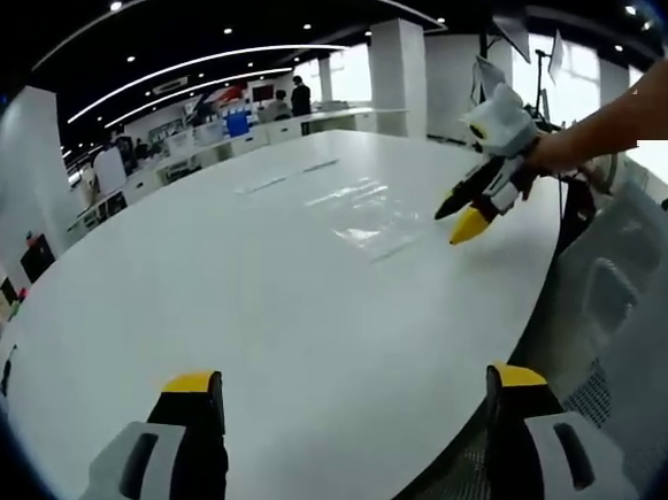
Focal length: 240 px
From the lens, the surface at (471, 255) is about 0.27 meters away.
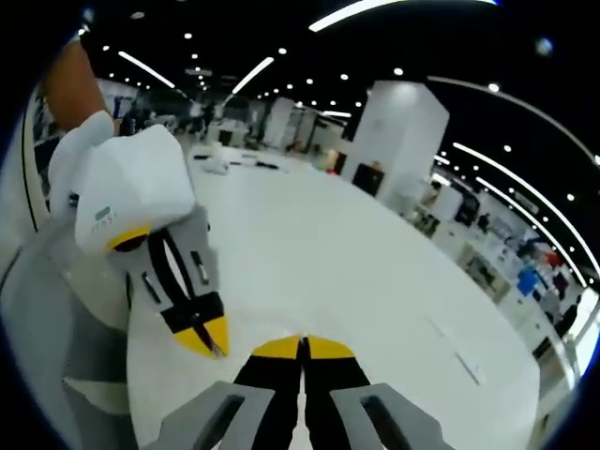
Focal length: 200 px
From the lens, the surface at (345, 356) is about 0.08 meters away.
